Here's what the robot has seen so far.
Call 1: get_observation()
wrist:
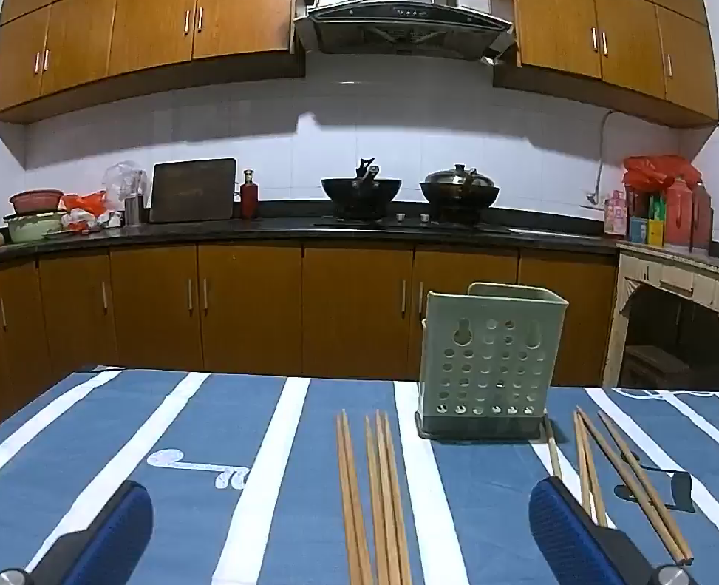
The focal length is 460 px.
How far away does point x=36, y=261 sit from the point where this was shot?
1.55 m
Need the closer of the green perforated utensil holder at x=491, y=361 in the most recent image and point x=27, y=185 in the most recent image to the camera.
The green perforated utensil holder at x=491, y=361 in the most recent image
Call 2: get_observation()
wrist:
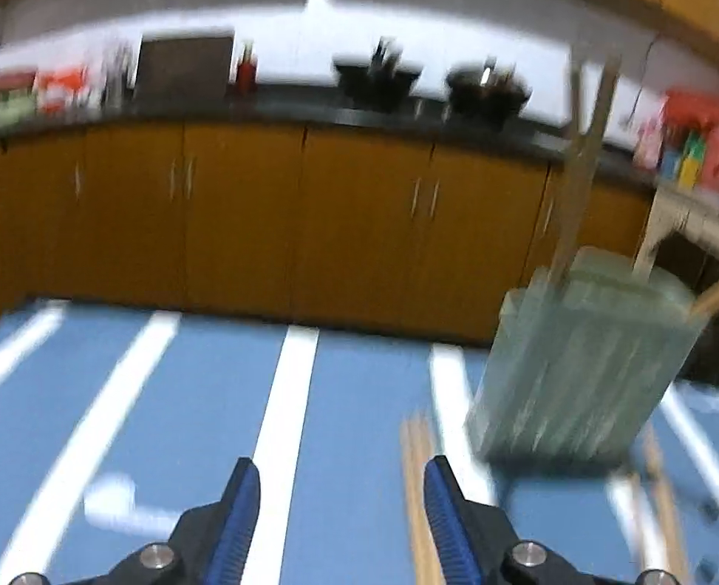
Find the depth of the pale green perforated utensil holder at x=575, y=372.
0.25 m
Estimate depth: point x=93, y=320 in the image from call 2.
0.39 m
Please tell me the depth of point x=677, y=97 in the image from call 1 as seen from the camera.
1.60 m
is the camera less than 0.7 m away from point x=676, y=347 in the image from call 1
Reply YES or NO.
NO
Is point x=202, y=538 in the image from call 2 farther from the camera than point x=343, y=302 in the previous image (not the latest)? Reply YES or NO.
NO
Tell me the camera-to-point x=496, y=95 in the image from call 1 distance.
1.99 m
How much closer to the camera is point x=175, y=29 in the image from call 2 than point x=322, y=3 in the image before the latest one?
0.28 m
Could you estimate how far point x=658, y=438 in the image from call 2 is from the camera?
0.34 m
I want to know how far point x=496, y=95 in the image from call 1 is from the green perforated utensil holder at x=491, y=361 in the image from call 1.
1.97 m
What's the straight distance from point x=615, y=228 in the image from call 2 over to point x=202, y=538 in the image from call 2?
1.62 m
